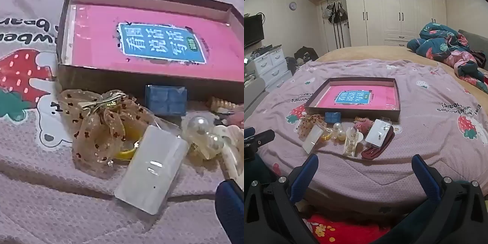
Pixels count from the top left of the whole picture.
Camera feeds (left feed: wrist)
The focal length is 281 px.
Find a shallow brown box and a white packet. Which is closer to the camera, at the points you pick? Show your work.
Shallow brown box: pixel (172, 83), depth ≈ 29.7 cm
White packet: pixel (152, 172), depth ≈ 22.8 cm
Depths: 22.8 < 29.7
Closer: white packet
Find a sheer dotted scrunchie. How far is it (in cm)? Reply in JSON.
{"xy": [104, 126], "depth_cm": 24.2}
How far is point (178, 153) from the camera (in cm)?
23.0
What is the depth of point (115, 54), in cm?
36.5
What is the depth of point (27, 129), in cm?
26.5
